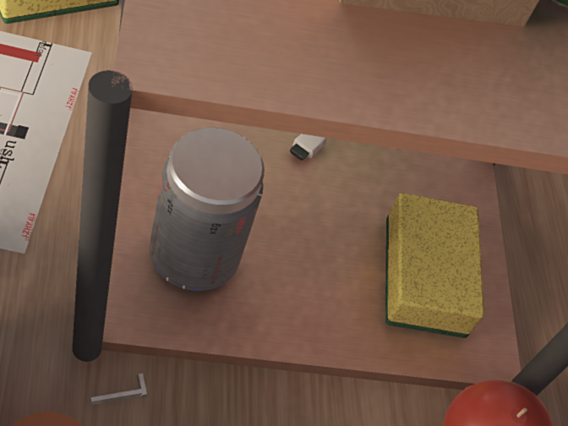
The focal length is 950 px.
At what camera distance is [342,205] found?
765 mm

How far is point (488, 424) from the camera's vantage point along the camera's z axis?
0.623 m

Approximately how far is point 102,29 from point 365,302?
34.1 centimetres

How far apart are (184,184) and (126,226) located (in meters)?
0.126

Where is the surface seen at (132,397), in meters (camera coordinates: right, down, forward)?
(-0.104, 0.126, 0.648)

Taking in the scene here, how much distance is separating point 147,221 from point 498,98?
1.047ft

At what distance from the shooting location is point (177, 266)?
0.665 m

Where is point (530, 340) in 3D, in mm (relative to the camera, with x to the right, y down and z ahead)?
(194, 100, 746)

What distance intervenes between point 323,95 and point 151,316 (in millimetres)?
271

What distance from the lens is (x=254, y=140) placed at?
0.784 meters

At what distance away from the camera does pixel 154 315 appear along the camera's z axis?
2.213 ft

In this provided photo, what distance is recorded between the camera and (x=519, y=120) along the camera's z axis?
0.485 metres

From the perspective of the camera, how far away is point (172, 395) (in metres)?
0.658

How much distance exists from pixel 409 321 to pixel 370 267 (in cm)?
5.7

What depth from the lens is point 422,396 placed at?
698 millimetres

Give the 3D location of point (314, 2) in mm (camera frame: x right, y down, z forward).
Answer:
(16, -112, 502)

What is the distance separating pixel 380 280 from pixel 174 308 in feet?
0.535

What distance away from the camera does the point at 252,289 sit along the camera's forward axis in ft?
2.308
